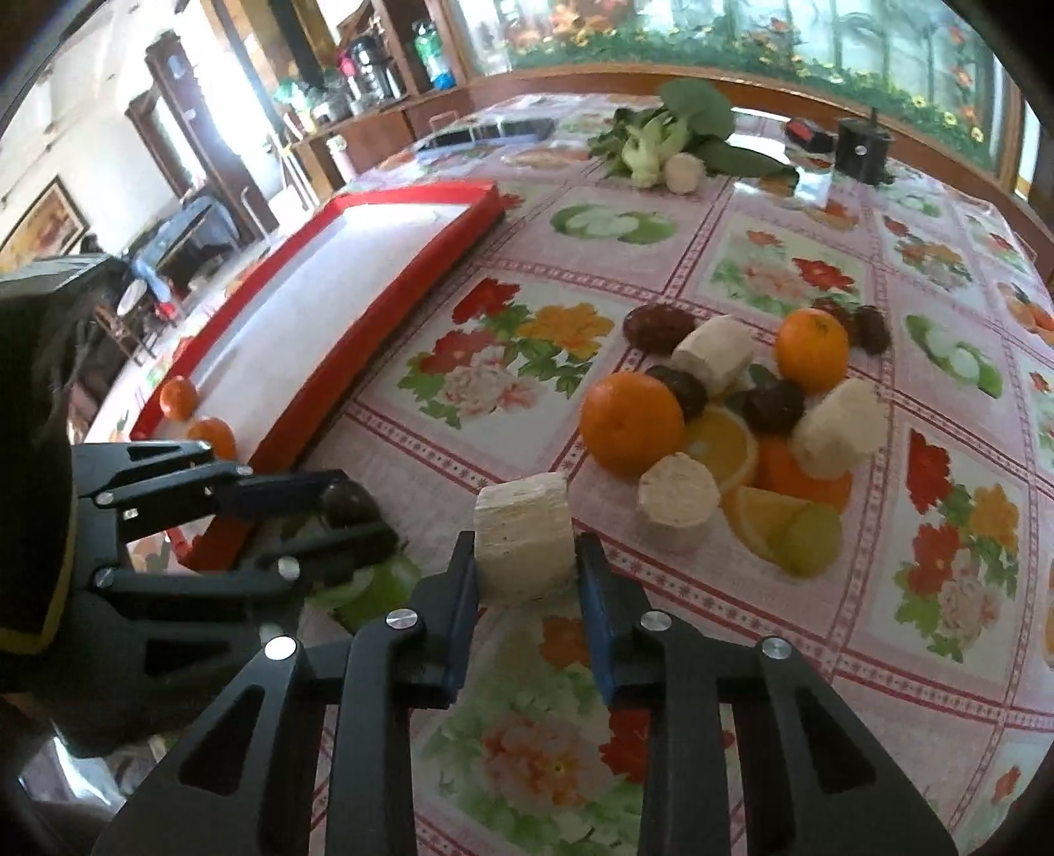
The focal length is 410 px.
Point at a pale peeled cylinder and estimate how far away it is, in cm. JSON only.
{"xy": [525, 536], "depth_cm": 10.5}
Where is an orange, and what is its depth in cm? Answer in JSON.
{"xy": [631, 423], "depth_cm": 12.3}
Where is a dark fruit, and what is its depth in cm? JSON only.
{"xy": [690, 394], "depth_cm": 14.1}
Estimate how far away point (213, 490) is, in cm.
12.0
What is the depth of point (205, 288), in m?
2.661
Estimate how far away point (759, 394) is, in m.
0.134
